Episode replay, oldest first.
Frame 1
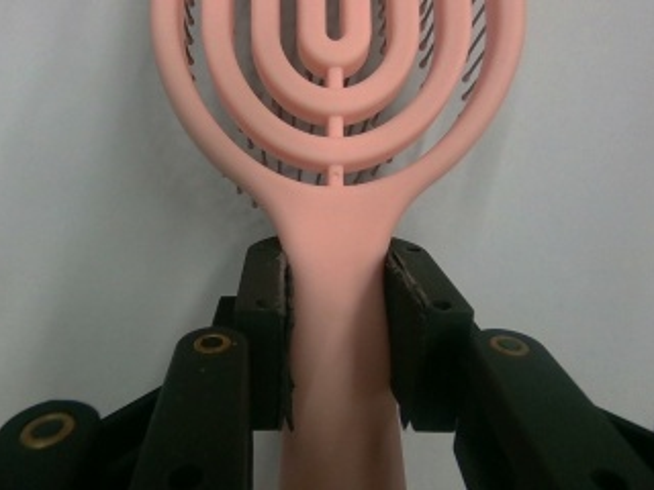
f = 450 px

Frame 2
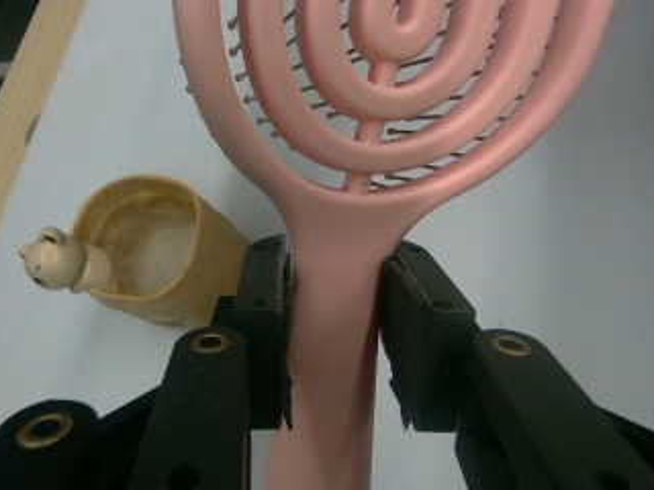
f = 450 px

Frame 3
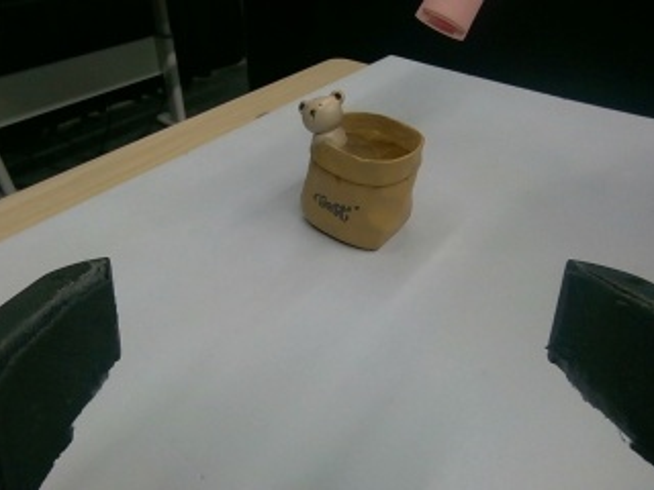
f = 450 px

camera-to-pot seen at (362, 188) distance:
30.1 cm.
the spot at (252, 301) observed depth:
29.4 cm.
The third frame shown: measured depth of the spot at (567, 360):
8.2 cm.
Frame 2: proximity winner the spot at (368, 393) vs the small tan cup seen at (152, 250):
The spot at (368, 393).
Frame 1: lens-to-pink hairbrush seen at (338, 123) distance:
8.1 cm.
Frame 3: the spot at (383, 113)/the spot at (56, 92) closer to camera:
The spot at (383, 113).
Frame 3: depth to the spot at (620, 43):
59.9 cm.
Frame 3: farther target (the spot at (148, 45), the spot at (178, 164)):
The spot at (148, 45).
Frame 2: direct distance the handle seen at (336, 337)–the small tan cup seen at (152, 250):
20.4 cm.
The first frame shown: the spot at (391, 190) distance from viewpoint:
8.2 cm.
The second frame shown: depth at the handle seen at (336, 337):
8.8 cm.
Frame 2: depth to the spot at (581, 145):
26.1 cm.
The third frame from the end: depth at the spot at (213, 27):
7.8 cm.
